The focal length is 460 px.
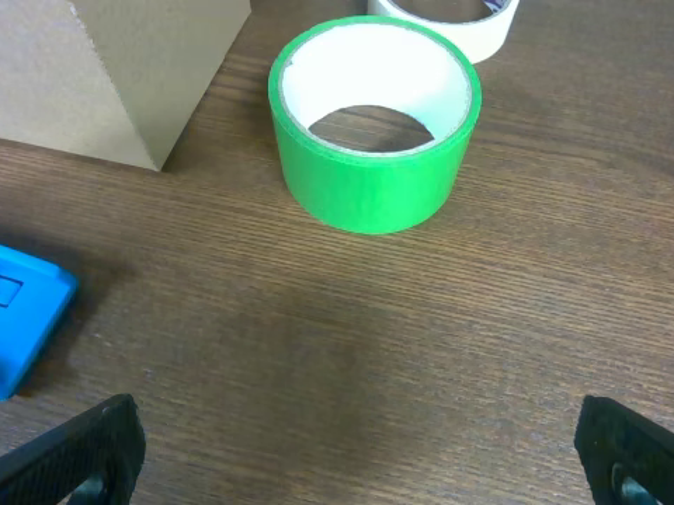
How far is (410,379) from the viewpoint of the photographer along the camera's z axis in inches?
7.17

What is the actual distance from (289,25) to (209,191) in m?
0.130

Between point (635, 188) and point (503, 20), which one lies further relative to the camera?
point (503, 20)

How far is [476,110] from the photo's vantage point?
18.2 centimetres

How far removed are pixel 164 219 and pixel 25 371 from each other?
0.267 feet

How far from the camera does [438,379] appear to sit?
0.182 meters

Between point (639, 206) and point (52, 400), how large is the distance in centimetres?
27.6

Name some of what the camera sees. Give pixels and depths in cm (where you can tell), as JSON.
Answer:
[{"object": "white tape roll", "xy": [454, 17]}, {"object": "green tape roll", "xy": [374, 125], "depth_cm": 24.5}]

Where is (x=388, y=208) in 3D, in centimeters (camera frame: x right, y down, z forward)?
(2.2, -1.9, 19.4)

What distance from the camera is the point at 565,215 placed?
8.54 inches

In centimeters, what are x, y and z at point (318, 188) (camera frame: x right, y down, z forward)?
(-0.8, -2.7, 19.4)

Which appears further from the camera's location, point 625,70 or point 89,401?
point 625,70

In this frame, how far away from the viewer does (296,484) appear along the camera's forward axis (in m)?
0.165

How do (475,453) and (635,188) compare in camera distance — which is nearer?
(475,453)

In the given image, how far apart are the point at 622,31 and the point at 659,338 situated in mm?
210

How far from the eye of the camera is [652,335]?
0.188 m

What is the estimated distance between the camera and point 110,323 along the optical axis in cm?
19.5

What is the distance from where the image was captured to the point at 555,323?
192 millimetres
